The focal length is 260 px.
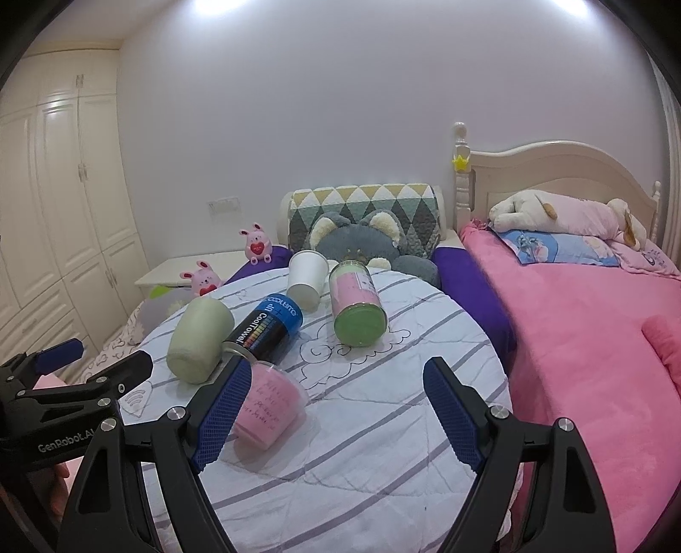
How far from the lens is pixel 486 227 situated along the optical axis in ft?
3.50

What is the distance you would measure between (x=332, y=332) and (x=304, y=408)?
128 millimetres

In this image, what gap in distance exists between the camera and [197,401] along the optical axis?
0.08 meters

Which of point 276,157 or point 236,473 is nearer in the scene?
point 236,473

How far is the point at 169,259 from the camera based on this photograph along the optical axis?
1.65 m

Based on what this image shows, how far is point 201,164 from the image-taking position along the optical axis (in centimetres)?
126.5

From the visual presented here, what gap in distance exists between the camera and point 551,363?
403 millimetres

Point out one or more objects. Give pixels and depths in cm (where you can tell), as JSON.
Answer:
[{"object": "white paper cup", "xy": [307, 277], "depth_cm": 40.7}, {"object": "pale green cup", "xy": [198, 340], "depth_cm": 28.2}, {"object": "pink clear cup", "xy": [270, 404]}, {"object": "pink-green cup", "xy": [358, 304], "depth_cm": 30.2}, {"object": "pink blanket", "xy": [596, 340]}, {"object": "blue-black can", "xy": [266, 326], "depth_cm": 29.7}]

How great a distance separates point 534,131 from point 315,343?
4.562ft

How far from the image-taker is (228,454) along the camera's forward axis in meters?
0.20

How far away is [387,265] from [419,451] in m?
0.79

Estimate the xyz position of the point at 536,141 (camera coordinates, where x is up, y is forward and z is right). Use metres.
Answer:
(0.733, 0.847, 0.978)

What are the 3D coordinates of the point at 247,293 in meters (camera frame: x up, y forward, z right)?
(-0.005, 0.484, -0.172)

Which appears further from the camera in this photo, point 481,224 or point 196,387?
point 481,224

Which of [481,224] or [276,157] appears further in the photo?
[276,157]

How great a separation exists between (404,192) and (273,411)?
1.06m

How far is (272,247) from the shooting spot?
42.10 inches

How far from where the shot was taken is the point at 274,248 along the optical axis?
1091 millimetres
